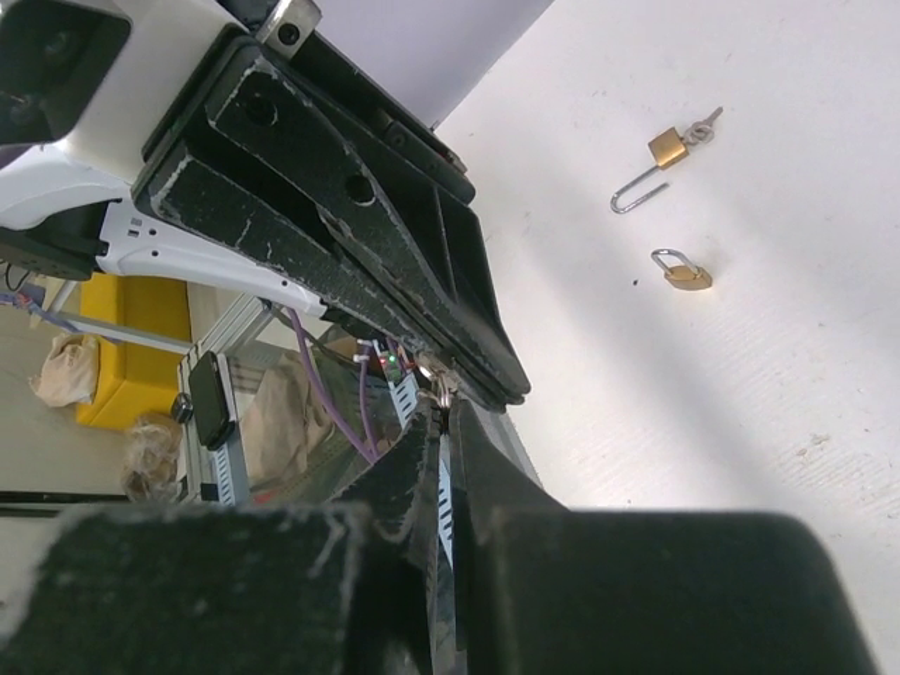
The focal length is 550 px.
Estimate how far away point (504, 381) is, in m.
0.172
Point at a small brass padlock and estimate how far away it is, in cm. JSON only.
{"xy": [689, 277], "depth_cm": 43.0}
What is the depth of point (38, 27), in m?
0.122
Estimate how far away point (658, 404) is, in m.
0.444
